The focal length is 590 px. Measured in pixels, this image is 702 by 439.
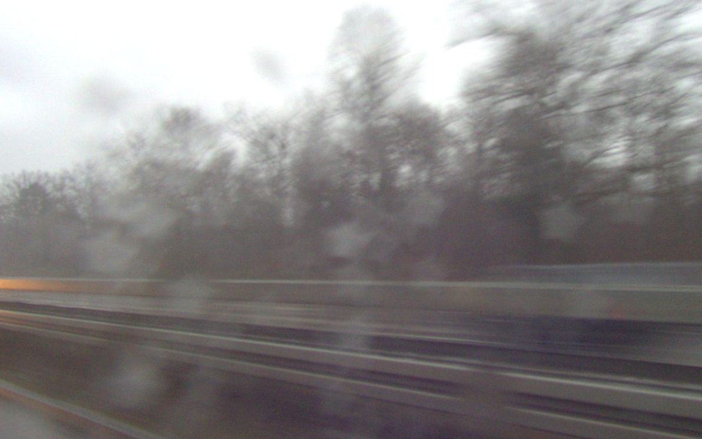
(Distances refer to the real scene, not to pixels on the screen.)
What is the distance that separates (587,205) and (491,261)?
29770 mm

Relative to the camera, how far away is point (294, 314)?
16.3 ft

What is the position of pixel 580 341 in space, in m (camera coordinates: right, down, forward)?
(1.37, 0.71, 3.38)

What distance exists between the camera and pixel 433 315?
4057 mm

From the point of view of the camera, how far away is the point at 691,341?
2982 mm

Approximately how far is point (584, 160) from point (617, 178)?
4840mm

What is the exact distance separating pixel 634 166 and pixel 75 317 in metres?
24.3

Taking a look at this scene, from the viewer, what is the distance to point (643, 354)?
336 cm

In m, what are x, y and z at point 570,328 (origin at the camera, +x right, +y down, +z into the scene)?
(1.29, 0.62, 3.34)

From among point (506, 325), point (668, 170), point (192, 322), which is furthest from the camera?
point (668, 170)

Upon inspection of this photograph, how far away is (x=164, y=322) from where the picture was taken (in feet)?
25.7

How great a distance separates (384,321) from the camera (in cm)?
442

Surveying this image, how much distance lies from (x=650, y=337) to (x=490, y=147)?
3451 centimetres

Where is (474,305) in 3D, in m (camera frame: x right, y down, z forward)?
(0.83, 0.56, 3.85)

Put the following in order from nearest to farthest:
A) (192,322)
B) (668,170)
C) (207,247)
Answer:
(192,322), (668,170), (207,247)

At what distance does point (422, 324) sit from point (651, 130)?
24335 mm

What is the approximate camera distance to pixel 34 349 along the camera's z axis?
10.6 m

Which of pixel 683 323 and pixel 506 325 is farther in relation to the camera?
pixel 506 325

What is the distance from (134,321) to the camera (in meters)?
7.54

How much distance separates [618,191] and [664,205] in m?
2.23

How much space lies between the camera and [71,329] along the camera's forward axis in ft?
26.3

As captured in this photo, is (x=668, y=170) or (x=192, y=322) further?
(x=668, y=170)

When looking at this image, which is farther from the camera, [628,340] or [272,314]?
[272,314]
